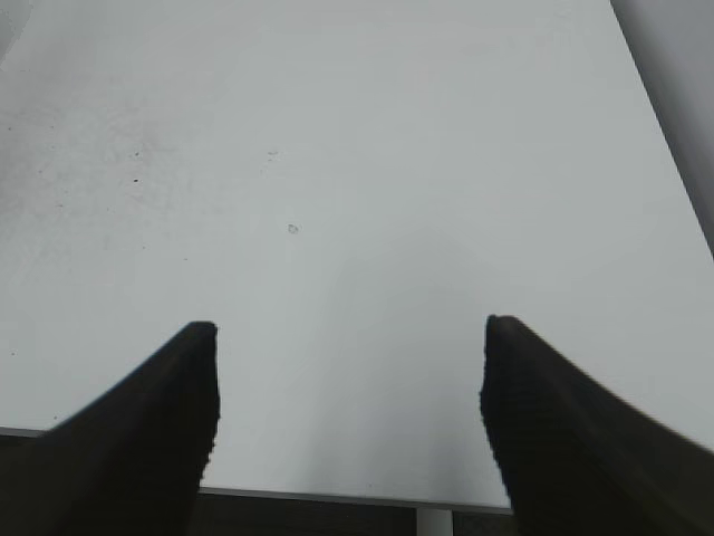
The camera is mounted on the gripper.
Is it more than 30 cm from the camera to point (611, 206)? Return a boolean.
True
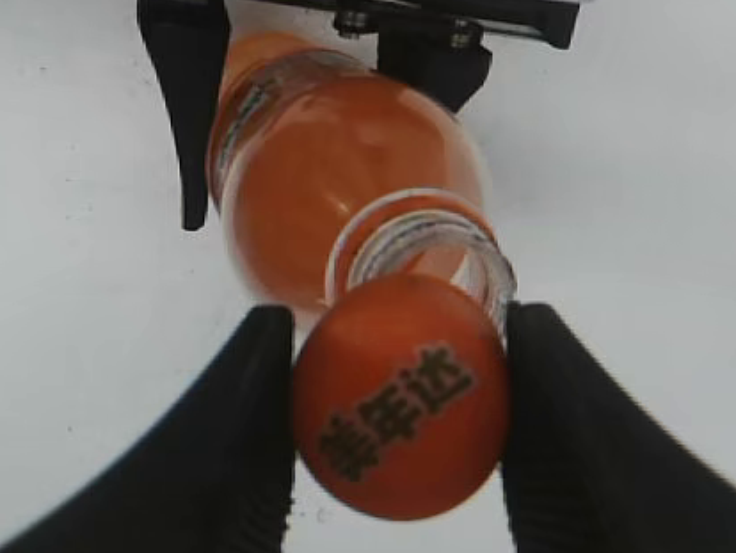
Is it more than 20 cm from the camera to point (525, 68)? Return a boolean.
True
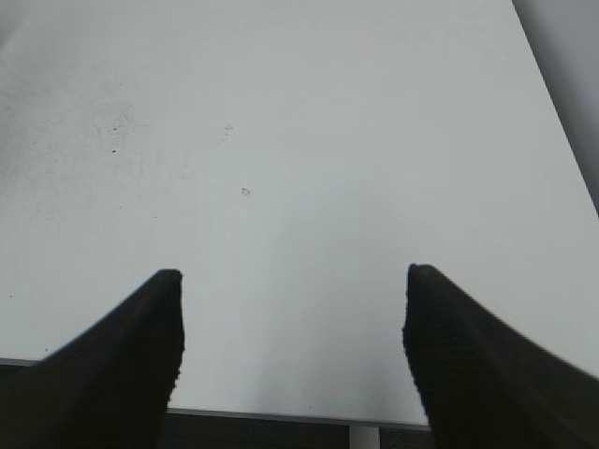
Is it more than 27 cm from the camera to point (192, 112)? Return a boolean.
True
